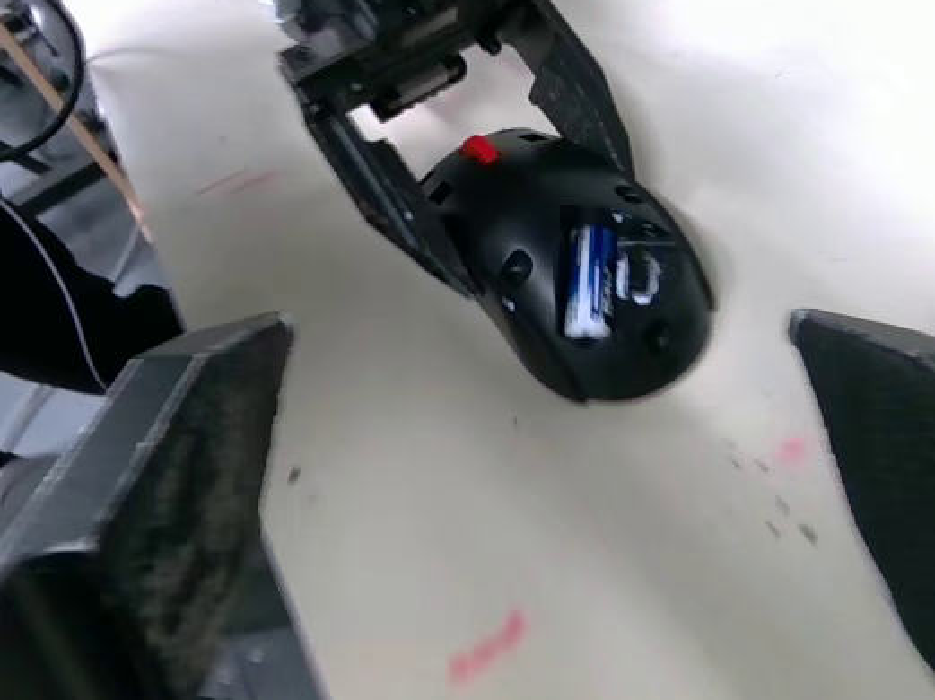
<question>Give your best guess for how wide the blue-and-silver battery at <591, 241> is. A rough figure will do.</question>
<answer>~1 cm</answer>
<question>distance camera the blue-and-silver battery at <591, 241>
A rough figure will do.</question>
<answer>~19 cm</answer>
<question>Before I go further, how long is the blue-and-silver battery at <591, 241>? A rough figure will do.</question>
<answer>~3 cm</answer>
